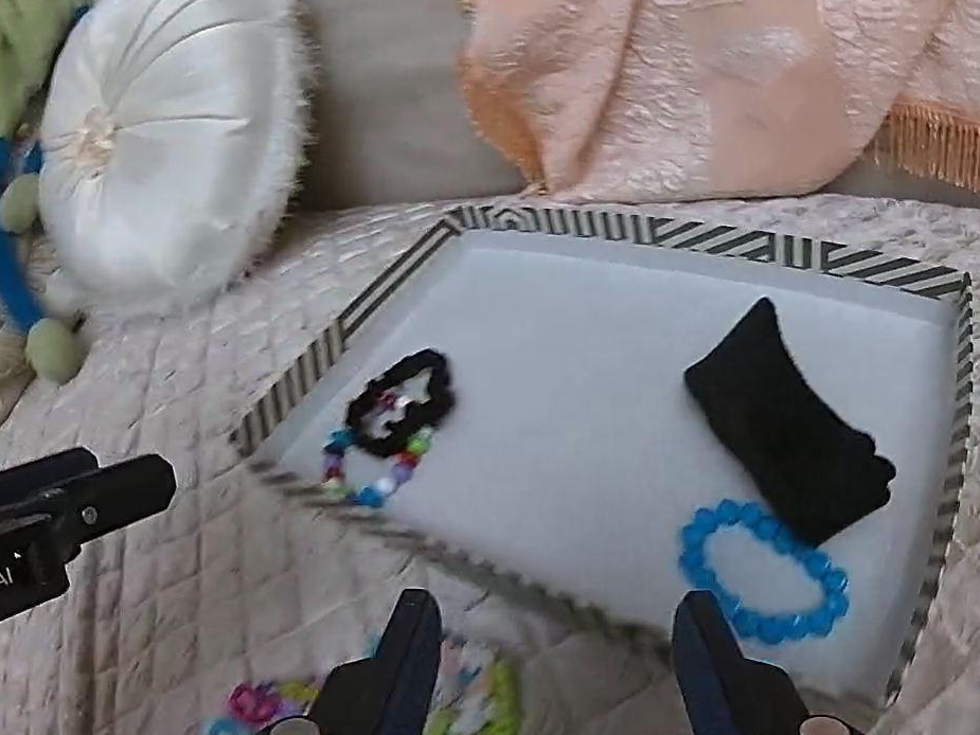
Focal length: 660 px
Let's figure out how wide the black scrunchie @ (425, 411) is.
Around 6.3 centimeters.
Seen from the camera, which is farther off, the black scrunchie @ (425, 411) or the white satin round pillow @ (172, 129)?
The white satin round pillow.
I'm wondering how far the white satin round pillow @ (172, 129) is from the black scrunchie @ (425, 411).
Around 37.3 centimeters.
